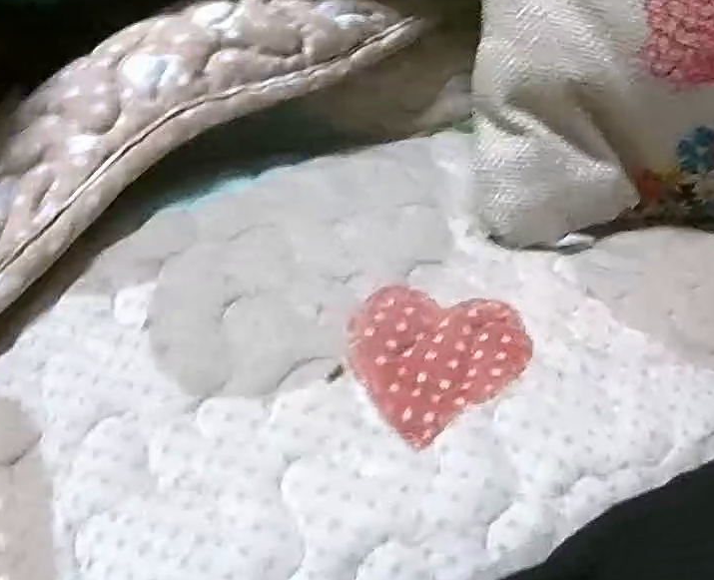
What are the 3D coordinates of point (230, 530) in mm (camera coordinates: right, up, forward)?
(-25, -47, 112)

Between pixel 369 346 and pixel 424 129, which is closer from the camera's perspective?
pixel 369 346

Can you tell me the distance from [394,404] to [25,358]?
0.092 meters

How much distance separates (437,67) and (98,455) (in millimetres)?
168

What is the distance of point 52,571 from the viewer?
107 mm

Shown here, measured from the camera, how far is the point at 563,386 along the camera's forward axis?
0.140 metres

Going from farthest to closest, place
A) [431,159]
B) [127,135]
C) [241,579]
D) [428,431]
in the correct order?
[431,159], [127,135], [428,431], [241,579]

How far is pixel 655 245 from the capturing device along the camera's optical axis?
0.179 m

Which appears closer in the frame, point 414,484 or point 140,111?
point 414,484

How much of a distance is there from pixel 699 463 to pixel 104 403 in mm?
144

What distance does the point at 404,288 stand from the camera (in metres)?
0.155

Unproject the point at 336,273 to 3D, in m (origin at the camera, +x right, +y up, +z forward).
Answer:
(-0.005, 0.004, 0.156)

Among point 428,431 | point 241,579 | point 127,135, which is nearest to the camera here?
point 241,579

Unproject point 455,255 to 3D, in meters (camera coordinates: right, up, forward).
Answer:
(0.027, 0.010, 0.165)

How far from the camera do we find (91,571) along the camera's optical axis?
0.106m

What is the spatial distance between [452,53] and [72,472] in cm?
18.4

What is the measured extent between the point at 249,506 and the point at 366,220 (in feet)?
0.285

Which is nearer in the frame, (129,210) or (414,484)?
(414,484)

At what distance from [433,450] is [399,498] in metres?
0.013

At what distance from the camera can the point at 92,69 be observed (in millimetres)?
162

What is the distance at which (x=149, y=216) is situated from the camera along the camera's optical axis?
0.540 feet

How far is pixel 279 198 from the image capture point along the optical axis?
174 millimetres

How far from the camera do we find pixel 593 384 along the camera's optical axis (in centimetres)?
14.2
